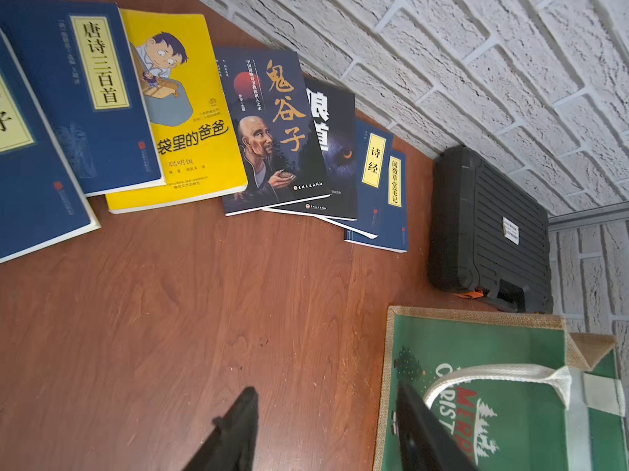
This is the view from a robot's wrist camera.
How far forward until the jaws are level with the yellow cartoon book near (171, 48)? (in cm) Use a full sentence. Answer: The axial distance from the jaws to the yellow cartoon book near (171, 48) is 32.1 cm.
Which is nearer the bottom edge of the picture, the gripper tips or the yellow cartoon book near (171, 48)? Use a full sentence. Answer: The gripper tips are closer to the bottom edge than the yellow cartoon book near (171, 48).
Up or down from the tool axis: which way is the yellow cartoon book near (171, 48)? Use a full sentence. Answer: In the gripper's own frame, pointing straight at the yellow cartoon book near (171, 48) requires the gripper to move up.
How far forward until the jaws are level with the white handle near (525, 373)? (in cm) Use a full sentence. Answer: The axial distance from the jaws to the white handle near (525, 373) is 11.0 cm.
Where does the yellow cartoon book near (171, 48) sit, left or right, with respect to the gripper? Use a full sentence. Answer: The yellow cartoon book near (171, 48) lies to the gripper's left.
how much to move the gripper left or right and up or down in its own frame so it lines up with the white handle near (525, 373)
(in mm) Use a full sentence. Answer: The in-plane displacement from the gripper axis to the white handle near (525, 373) amounts to 188 mm to the right and 134 mm down.
